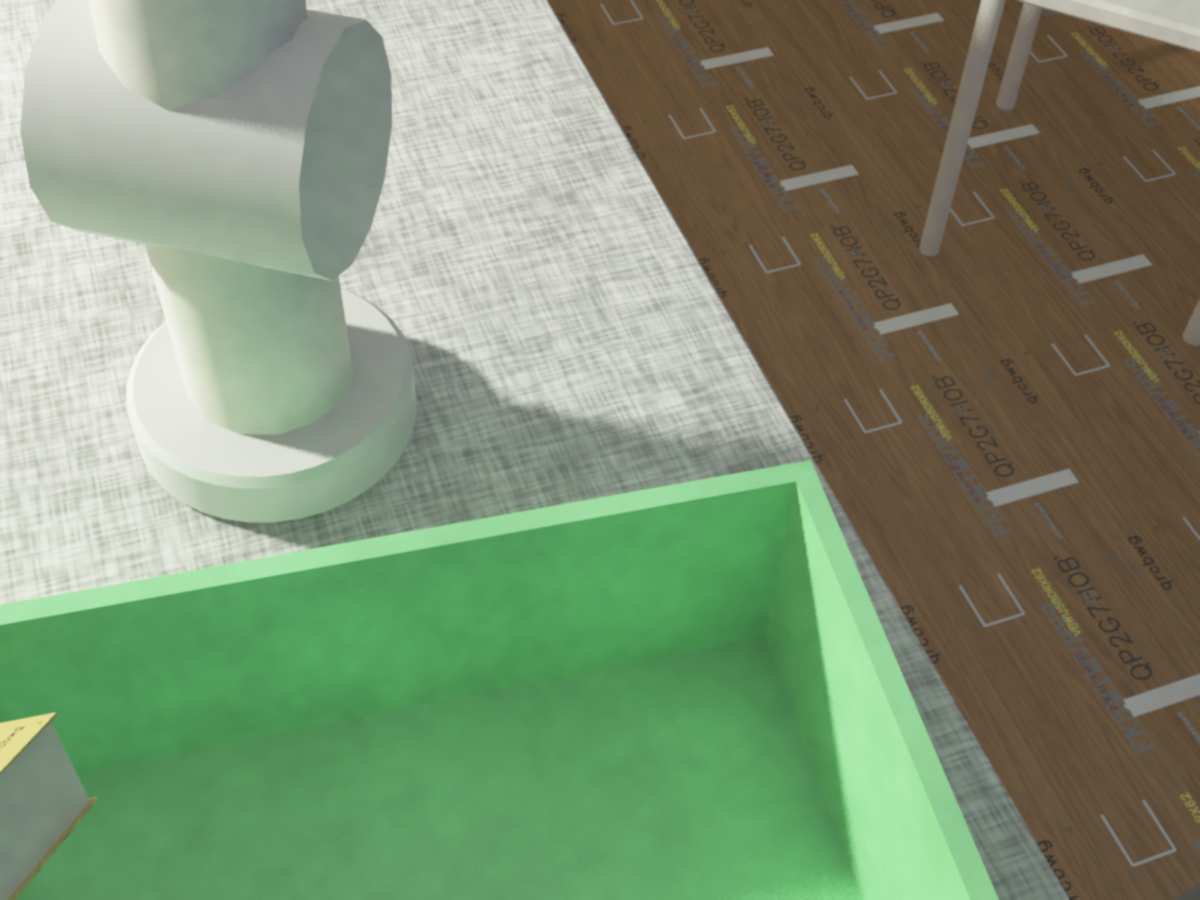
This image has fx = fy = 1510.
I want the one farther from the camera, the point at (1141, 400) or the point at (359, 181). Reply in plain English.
The more distant is the point at (1141, 400).
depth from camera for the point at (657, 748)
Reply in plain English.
I'd estimate 0.669 m.
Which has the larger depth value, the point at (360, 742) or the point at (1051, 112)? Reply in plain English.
The point at (1051, 112), it's more distant.
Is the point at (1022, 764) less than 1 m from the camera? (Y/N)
N
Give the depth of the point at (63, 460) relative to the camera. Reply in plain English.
It's 0.769 m away.
